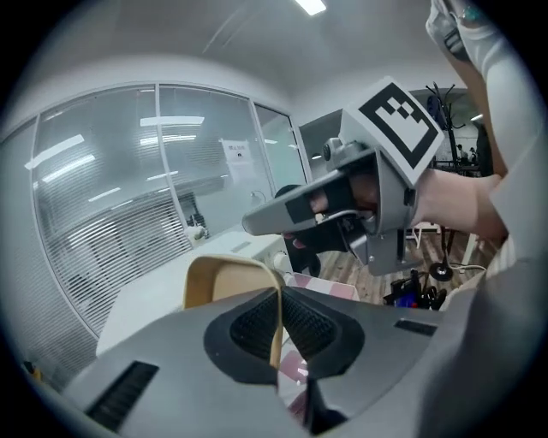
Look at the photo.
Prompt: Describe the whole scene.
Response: A person wearing a face mask is using a hand-held grey gripper with a black-and-white marker on it, while another gripper in the foreground is at the edge of a tan container. Behind them is a white surface beside a glass partition with blinds. The room has a wood-look floor and bright ceiling lights.

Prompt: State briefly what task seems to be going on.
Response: Handling a container with hand-held grippers

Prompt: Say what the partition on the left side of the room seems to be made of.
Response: It seems to be made of glass panels set in a light-coloured frame.

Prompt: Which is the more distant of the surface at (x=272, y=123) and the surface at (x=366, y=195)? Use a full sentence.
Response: Looking at the surface at (x=272, y=123) and the surface at (x=366, y=195), the one further back is the surface at (x=272, y=123).

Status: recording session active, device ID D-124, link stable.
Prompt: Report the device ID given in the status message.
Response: D-124

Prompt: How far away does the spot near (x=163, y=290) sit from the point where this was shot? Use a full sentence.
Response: Measured from the camera, the spot near (x=163, y=290) is 18.6 centimetres away.

